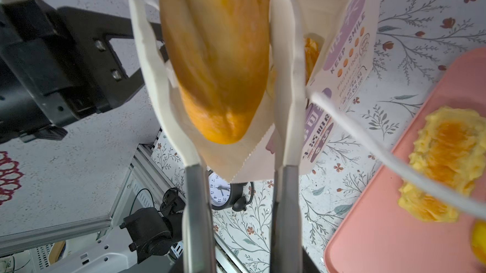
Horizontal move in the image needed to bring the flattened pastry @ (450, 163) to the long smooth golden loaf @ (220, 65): left.
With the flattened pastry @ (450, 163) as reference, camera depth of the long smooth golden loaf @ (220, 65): closer.
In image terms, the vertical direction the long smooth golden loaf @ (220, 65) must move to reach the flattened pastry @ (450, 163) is down.
